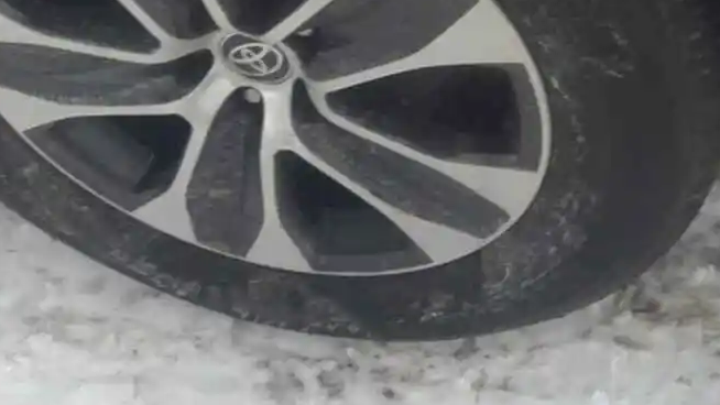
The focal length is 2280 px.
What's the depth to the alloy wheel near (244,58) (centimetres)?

around 182.4 centimetres

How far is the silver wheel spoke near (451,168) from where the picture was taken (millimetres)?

around 1834 millimetres

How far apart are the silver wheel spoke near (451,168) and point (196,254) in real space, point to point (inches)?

around 11.5 inches

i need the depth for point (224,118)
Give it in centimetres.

around 187.2 centimetres

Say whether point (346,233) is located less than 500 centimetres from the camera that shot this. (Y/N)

Y

